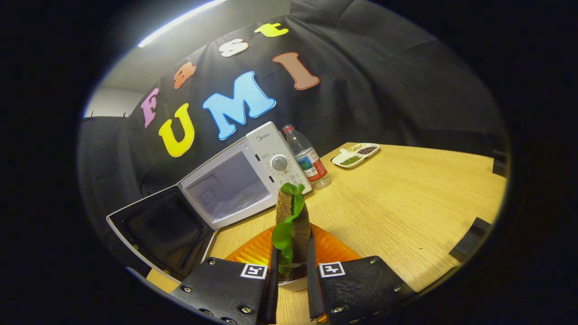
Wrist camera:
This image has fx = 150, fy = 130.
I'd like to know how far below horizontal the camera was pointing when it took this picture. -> about 12 degrees
